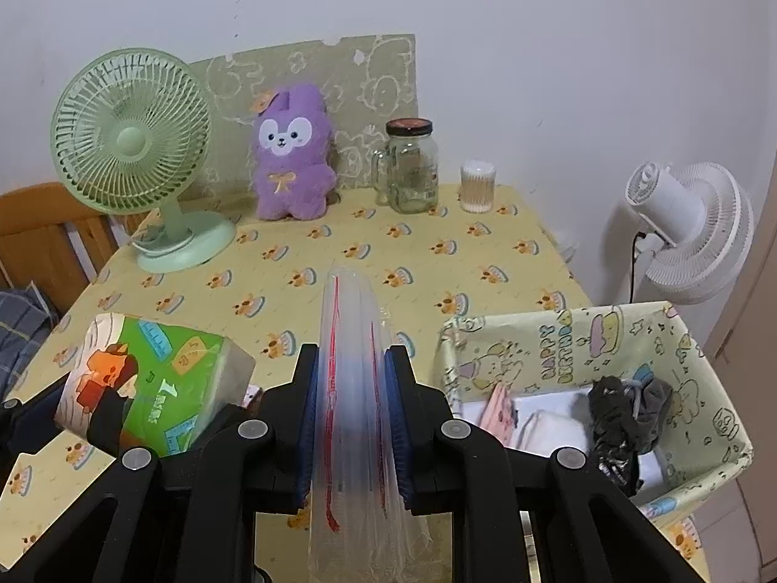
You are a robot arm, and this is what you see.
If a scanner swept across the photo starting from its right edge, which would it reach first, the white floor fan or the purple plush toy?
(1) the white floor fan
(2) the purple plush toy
1
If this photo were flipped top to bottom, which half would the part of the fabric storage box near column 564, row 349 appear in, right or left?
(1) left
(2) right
2
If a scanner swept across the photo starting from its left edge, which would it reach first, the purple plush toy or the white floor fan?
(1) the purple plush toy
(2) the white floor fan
1
